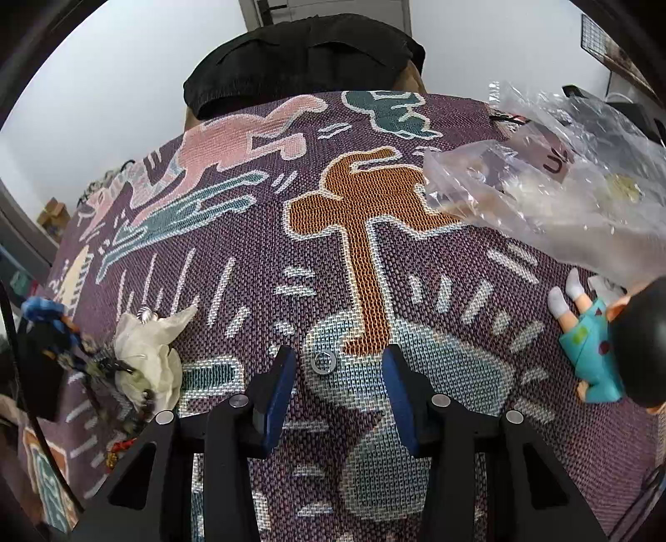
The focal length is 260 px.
Measured from the camera, the surface at (x=203, y=265) sits behind the white bag near (x=146, y=355) by 2.0 inches.
The surface at (x=389, y=251) lies at a distance from the white bag near (x=146, y=355) of about 6.8 inches.
From the viewpoint of this photo, the surface at (x=375, y=361) is 5.0 inches away.
The z-distance from the camera to the surface at (x=389, y=251) is 6.2 inches.
